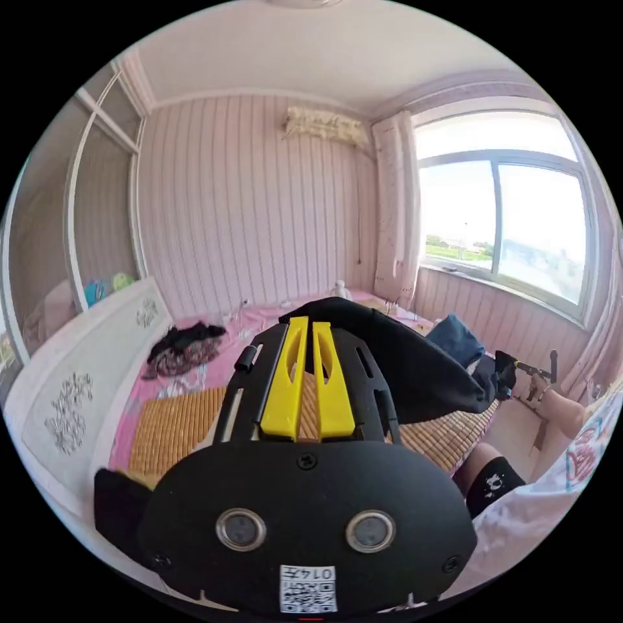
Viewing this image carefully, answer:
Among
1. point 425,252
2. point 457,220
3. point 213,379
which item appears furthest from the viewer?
point 425,252

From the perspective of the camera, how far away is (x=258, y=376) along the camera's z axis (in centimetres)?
7.7

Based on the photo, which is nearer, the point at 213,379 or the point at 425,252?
the point at 213,379

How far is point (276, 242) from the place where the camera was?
67.26 inches

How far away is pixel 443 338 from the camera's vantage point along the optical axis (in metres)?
0.681

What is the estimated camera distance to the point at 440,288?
5.156 feet

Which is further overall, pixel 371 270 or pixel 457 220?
pixel 371 270

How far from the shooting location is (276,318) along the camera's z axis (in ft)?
4.918

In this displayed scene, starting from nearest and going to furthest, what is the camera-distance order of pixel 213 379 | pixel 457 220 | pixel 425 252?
pixel 213 379 < pixel 457 220 < pixel 425 252

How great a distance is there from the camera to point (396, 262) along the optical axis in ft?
6.317

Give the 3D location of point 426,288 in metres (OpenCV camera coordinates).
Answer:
(1.219, -0.312, 1.737)

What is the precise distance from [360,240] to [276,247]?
40.24 inches

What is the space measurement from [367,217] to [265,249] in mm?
1281

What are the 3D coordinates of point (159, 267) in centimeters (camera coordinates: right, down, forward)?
(-145.2, -47.5, 132.0)

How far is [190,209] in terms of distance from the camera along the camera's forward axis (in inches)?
49.27

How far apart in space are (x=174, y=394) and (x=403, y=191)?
100.15 inches

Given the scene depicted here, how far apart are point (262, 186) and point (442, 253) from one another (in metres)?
1.967

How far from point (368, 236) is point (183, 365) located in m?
2.266

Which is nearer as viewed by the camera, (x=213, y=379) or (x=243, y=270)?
(x=213, y=379)

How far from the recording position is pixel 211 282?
160.0 cm

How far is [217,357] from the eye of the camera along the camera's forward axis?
1012mm

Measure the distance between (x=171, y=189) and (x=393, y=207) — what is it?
2.273m

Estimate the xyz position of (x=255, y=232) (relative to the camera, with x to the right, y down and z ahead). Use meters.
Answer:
(-0.552, -0.816, 1.588)
